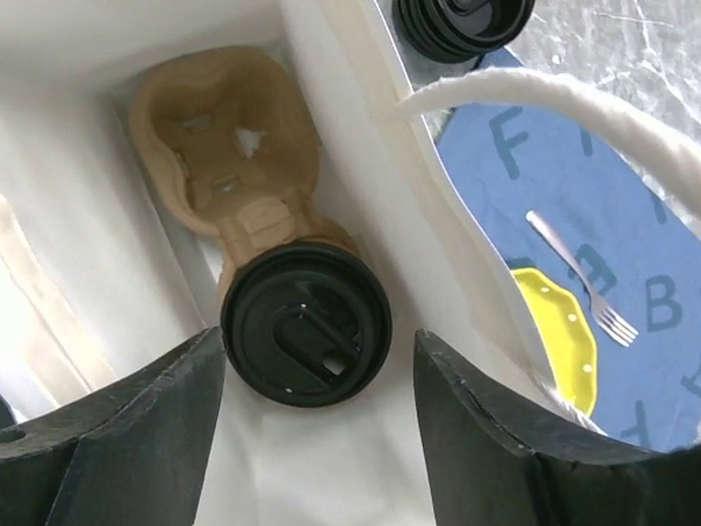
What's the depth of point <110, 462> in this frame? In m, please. 0.075 metres
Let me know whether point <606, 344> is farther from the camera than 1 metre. No
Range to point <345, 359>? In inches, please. 10.7 inches
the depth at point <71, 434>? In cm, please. 7.6 centimetres
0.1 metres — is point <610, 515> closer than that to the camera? Yes
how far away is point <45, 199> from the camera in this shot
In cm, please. 19.8 centimetres
